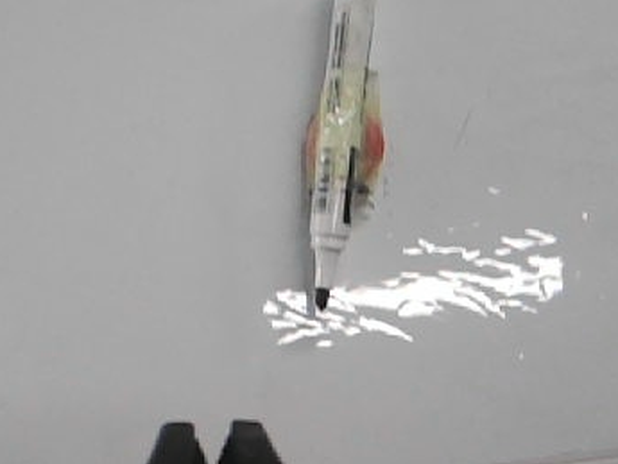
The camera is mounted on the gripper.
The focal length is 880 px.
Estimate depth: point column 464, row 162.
~34.7 cm
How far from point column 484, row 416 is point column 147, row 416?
~12.3 cm
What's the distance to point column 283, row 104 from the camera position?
~34.5 cm
